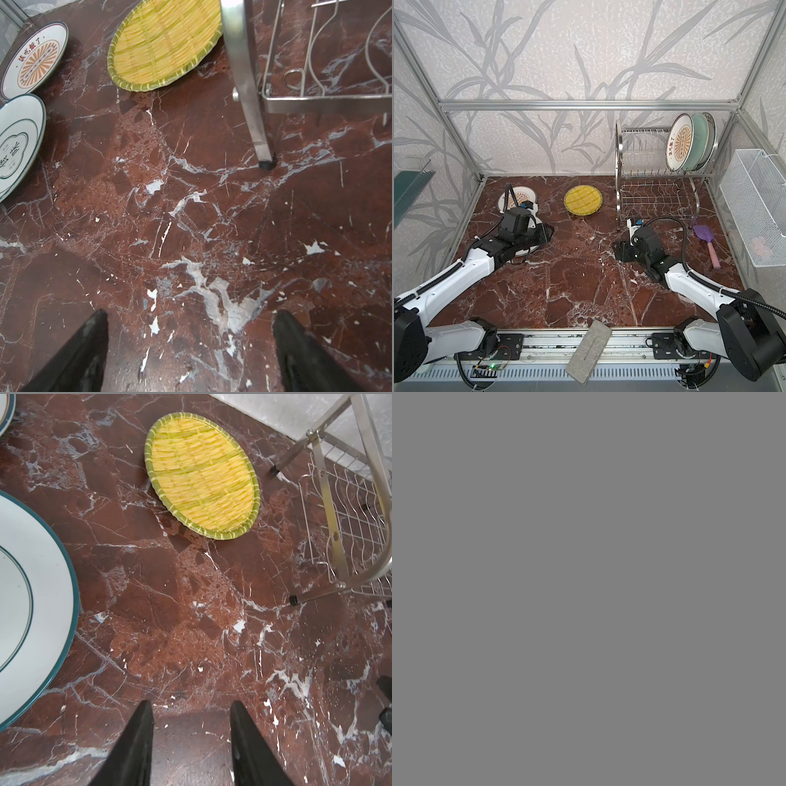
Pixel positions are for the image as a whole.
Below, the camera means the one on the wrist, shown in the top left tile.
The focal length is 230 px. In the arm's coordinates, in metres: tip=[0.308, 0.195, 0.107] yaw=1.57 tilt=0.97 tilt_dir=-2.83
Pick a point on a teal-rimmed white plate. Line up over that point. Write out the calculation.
Teal-rimmed white plate: pixel (2, 153)
Going straight down, the gripper lands at: (238, 312)
Error right in the image ≈ -0.375 m
Error up in the image ≈ 0.226 m
Image right, in the arm's axes = (cos(yaw), sin(yaw)) = (cos(1.57), sin(1.57)) = (0.001, 1.000)
Image up, in the arm's axes = (-sin(yaw), cos(yaw)) = (-1.000, 0.001)
Move = error right × image right + error up × image up = -0.375 × (0.001, 1.000) + 0.226 × (-1.000, 0.001) = (-0.226, -0.375) m
New position = tip + move = (0.308, 0.195) + (-0.226, -0.375) = (0.082, -0.180) m
Length of the move = √((-0.226)² + (-0.375)²) = 0.438 m
Lined up already (within 0.02 m)? 0.438 ≥ 0.02, so no
